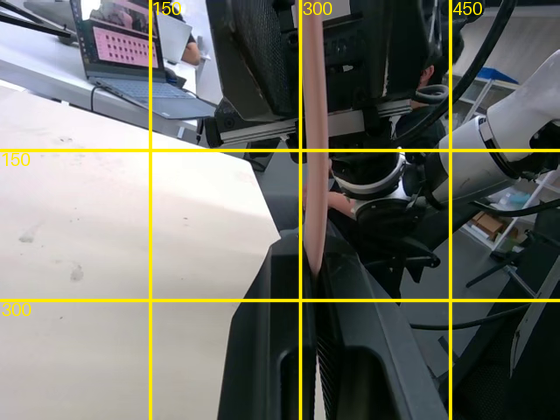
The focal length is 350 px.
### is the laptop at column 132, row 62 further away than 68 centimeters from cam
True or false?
True.

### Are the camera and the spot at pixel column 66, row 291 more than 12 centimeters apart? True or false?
True.

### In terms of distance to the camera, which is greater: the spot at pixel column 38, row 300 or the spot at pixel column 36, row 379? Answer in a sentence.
The spot at pixel column 38, row 300 is further.

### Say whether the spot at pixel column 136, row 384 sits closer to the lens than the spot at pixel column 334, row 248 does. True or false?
False.

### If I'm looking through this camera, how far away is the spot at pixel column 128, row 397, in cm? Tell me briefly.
Close to 19.4 centimeters.

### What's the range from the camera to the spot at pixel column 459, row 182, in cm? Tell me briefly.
Roughly 30.4 centimeters from the viewpoint.

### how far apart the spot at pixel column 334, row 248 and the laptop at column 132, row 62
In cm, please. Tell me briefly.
~100.3 centimeters

